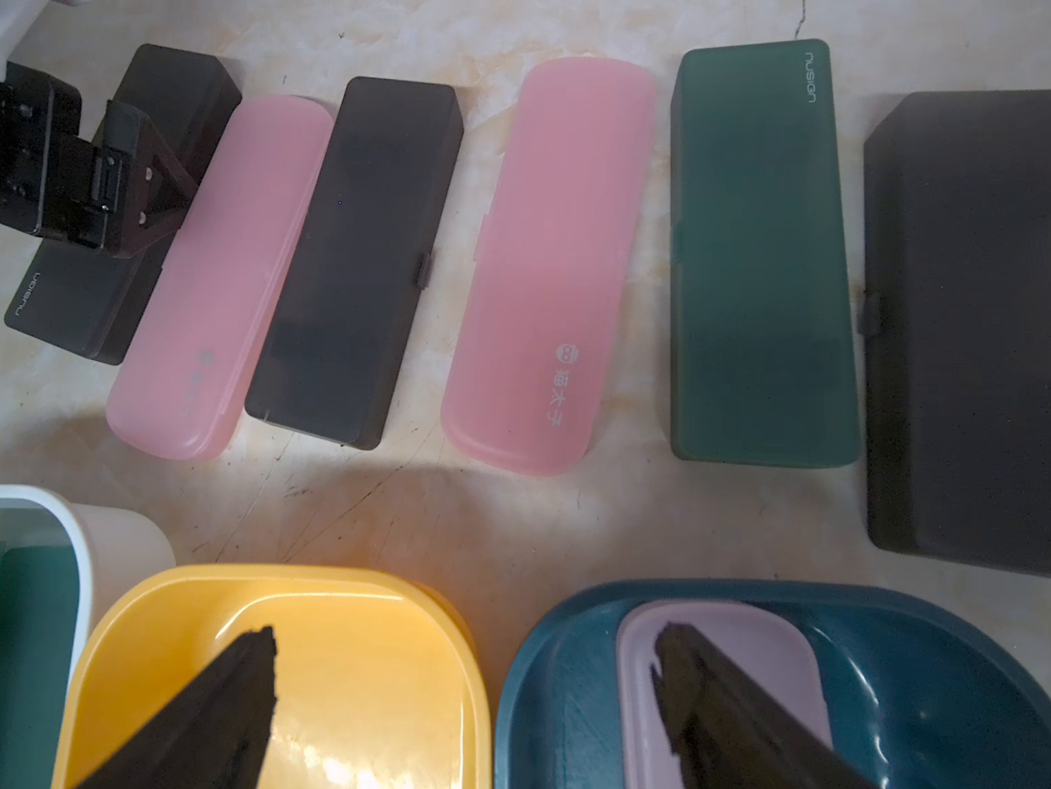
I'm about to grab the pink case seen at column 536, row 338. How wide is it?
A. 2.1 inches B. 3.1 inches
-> B
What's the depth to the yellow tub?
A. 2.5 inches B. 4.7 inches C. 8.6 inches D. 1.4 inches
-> C
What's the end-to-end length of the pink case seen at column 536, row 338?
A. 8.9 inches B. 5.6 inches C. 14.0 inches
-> A
